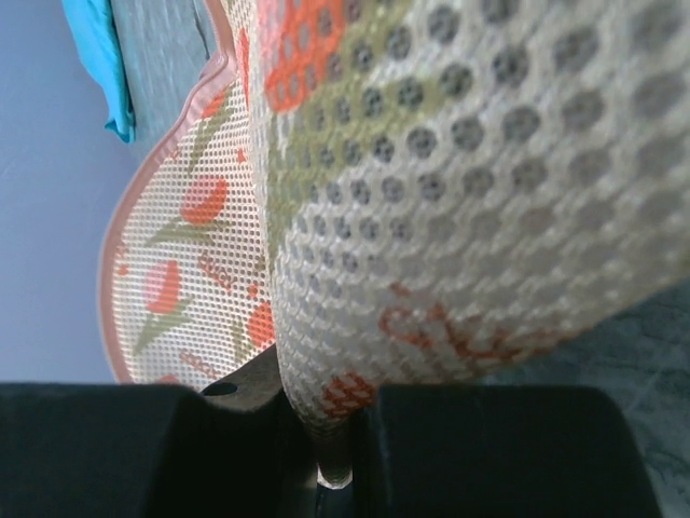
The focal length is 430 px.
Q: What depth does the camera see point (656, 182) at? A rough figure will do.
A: About 43 millimetres.
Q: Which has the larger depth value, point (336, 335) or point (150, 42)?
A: Point (150, 42).
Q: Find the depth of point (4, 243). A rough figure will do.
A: About 630 millimetres.
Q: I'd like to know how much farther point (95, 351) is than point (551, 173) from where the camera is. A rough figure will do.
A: About 667 millimetres.
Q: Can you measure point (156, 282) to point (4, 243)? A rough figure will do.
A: About 593 millimetres.
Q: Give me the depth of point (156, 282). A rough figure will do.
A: About 217 millimetres.
